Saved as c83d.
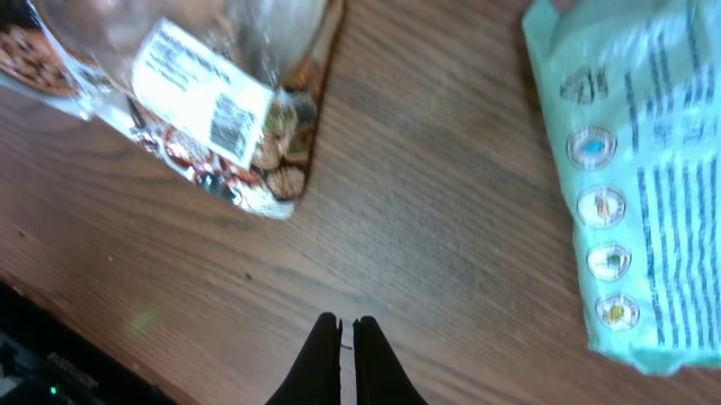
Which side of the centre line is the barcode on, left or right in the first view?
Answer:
left
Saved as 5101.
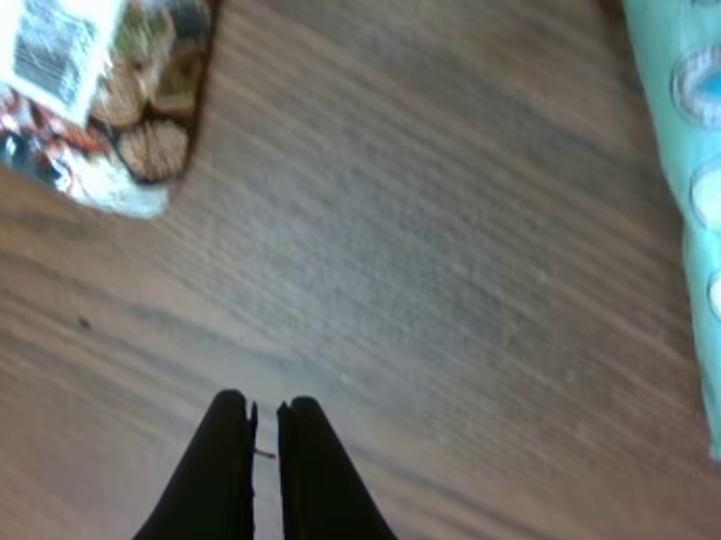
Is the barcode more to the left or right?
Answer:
left
